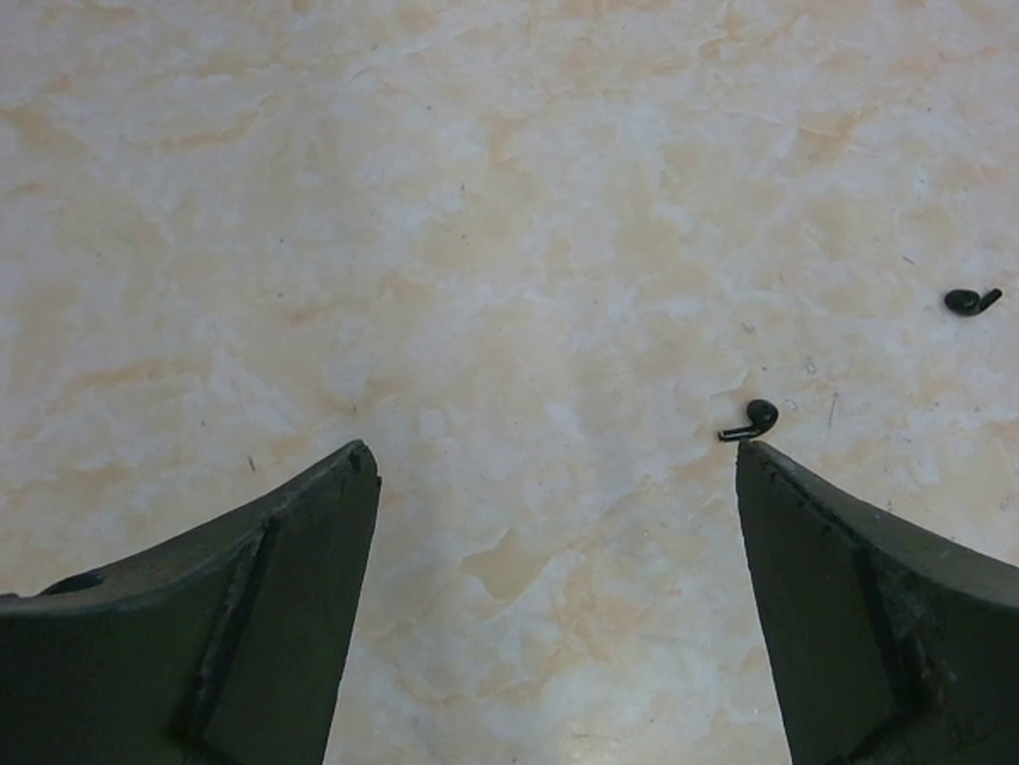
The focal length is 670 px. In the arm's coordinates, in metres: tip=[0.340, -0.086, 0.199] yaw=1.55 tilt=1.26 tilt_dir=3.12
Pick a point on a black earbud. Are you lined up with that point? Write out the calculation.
Black earbud: at (965, 303)
Spot straight below the gripper: (556, 559)
Gap right in the image: about 0.221 m
Gap up in the image: about 0.135 m
Image right, in the arm's axes = (cos(yaw), sin(yaw)) = (cos(1.55), sin(1.55)) = (0.021, 1.000)
Image up, in the arm's axes = (-sin(yaw), cos(yaw)) = (-1.000, 0.021)
Move = gap right * image right + gap up * image up = 0.221 * (0.021, 1.000) + 0.135 * (-1.000, 0.021) = (-0.130, 0.224) m
Target = tip + move = (0.340, -0.086) + (-0.130, 0.224) = (0.210, 0.138) m
Length of the move = sqrt((-0.130)^2 + 0.224^2) = 0.259 m
Lined up (within 0.02 m)? 0.259 >= 0.02, so no
